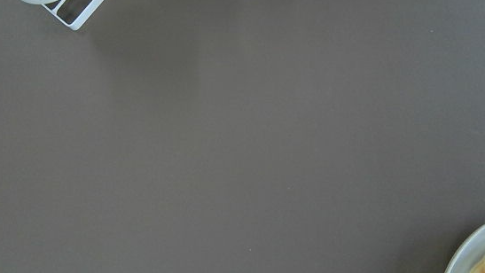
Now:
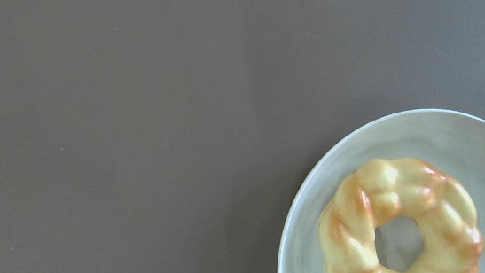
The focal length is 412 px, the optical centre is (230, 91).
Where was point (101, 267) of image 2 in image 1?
[304, 272]
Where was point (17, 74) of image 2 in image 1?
[263, 130]
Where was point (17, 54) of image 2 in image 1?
[264, 116]
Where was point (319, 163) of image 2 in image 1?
[477, 231]
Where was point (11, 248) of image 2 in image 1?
[247, 246]
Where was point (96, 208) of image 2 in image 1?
[304, 231]
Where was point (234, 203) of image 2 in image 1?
[403, 247]
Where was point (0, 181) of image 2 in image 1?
[245, 199]
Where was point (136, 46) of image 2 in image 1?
[344, 122]
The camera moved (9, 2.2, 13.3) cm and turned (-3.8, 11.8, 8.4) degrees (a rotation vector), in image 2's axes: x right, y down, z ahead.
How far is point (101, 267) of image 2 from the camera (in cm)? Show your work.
In image 1: (304, 272)
Lens distortion: small
Without the rotation = (304, 272) rotated by (3.8, -11.8, -8.4) degrees = (240, 231)
Shift in x = 240 - 101 = 139 px
Pixels from centre = 240 - 230 = 10 px
Depth = (focal length * move right - pixels from centre * move ahead) / shift = (412 * 9 - 10 * 13.3) / 139 = (3708 - 133) / 139 = 3575 / 139 = 25.7 cm
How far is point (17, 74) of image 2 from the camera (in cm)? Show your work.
In image 1: (263, 130)
Lens distortion: small
Without the rotation = (263, 130) rotated by (3.8, -11.8, -8.4) degrees = (181, 104)
Shift in x = 181 - 17 = 164 px
Pixels from centre = 181 - 230 = -49 px
Depth = (focal length * move right - pixels from centre * move ahead) / shift = (412 * 9 - (-49) * 13.3) / 164 = (3708 - (-651.7)) / 164 = 4359.7 / 164 = 26.6 cm
